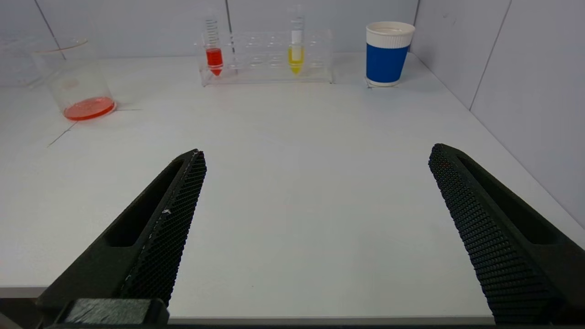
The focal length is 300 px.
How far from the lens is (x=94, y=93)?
0.441 metres

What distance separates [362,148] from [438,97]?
0.673 feet

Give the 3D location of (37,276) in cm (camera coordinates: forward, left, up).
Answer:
(24.2, 21.1, -8.9)

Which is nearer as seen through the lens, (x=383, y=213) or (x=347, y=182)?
(x=383, y=213)

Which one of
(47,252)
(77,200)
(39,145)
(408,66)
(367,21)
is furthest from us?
(367,21)

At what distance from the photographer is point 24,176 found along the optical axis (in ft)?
1.136

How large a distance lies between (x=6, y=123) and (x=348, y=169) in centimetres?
51.6

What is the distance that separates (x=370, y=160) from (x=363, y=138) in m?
0.049

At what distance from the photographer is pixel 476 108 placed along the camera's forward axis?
1.397 ft

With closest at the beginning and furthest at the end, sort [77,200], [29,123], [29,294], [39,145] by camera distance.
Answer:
1. [29,294]
2. [77,200]
3. [39,145]
4. [29,123]

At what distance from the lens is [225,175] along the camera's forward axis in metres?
0.339

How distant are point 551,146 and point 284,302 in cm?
30.7

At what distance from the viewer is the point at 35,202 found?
31.1 centimetres

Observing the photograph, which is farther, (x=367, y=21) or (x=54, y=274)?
(x=367, y=21)

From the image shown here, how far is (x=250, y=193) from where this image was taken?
1.033 ft

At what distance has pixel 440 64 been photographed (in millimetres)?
531

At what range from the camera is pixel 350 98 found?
0.486 metres

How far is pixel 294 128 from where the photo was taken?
1.362ft

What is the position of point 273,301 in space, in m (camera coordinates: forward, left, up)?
(0.222, 0.015, -0.099)

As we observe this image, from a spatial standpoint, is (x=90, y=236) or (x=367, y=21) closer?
(x=90, y=236)

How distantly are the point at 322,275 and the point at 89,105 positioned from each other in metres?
0.428

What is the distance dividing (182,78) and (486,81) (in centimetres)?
50.6

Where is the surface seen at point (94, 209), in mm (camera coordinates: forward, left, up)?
(301, 204, -42)
